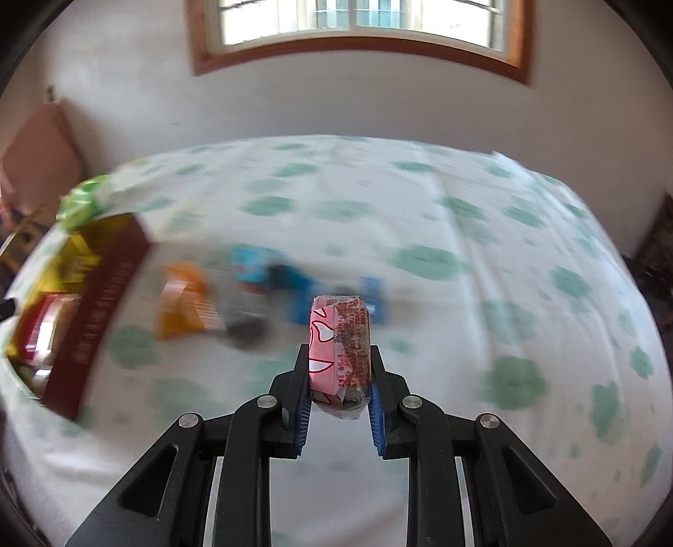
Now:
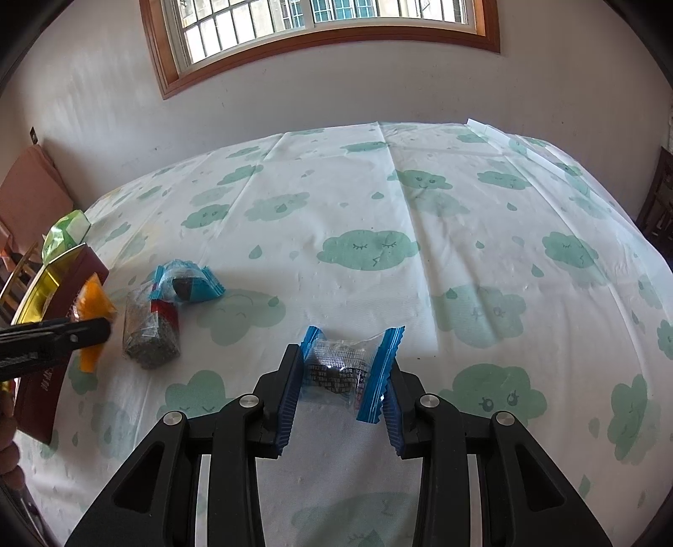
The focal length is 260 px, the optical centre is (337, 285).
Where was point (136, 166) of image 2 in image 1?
[154, 139]
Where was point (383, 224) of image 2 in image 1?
[436, 243]
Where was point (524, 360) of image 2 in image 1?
[535, 357]
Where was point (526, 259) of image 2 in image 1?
[539, 286]
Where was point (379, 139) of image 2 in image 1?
[422, 161]
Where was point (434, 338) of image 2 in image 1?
[479, 335]
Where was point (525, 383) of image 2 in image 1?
[536, 373]
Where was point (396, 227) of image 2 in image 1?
[446, 247]
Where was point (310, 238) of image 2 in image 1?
[377, 244]
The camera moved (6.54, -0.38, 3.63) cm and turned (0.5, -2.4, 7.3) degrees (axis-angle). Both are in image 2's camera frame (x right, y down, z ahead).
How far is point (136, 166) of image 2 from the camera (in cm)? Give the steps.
Match in image 1: (154, 139)
Lens distortion: too large to triangulate
Estimated depth ≈ 110.7 cm
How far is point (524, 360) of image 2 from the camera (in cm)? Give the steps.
Match in image 1: (535, 357)
Lens distortion: too large to triangulate
Estimated depth ≈ 11.2 cm
